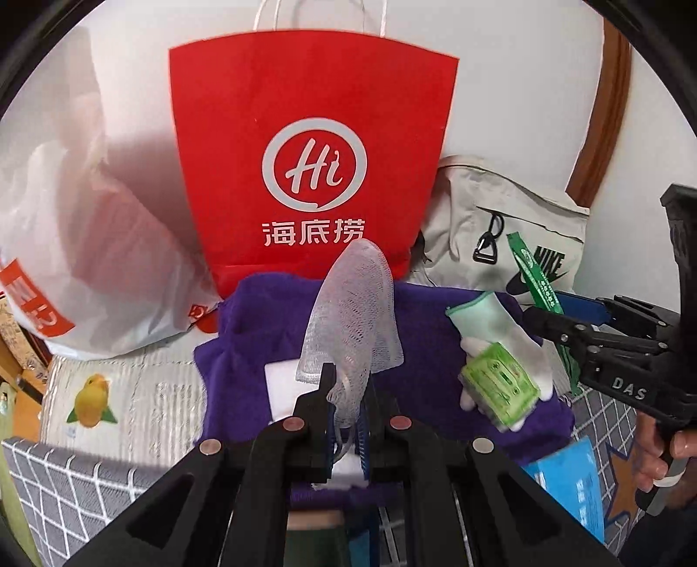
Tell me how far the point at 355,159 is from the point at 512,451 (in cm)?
30.6

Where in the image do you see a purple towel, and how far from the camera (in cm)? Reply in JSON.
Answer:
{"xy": [244, 362], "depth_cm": 21.4}

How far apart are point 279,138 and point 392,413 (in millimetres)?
194

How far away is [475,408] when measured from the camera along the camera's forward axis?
0.746 ft

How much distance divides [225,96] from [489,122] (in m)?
0.38

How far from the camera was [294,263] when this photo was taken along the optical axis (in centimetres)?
26.9

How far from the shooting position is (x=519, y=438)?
0.21m

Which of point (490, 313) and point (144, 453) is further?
point (490, 313)

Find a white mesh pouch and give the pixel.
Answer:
(353,314)

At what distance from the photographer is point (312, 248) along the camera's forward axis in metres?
0.26

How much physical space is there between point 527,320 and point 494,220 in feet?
0.58

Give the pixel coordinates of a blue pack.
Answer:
[575,480]

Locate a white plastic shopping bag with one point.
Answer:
(70, 244)

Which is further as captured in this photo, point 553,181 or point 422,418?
point 553,181

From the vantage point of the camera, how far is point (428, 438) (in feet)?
0.23

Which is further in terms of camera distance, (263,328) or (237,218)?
(263,328)

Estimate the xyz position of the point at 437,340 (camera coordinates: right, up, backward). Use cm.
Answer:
(10.1, -4.1, -27.8)

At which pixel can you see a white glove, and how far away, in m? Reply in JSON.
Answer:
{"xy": [501, 332], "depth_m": 0.259}

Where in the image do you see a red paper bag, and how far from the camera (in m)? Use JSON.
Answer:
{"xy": [314, 148], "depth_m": 0.182}

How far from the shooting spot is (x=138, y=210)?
0.18m

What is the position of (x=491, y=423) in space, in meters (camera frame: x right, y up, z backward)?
(0.146, -0.119, -0.216)

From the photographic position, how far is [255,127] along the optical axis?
160mm

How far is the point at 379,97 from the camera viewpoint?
158 mm
